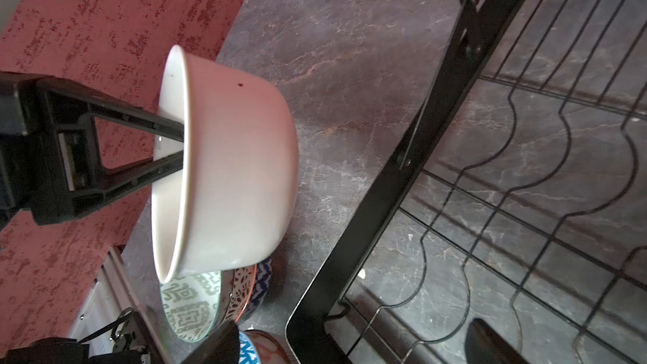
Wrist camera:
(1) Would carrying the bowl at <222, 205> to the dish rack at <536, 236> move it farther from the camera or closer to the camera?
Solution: Farther.
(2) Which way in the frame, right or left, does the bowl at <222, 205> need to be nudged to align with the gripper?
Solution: Right.
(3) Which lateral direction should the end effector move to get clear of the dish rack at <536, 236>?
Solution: Left.
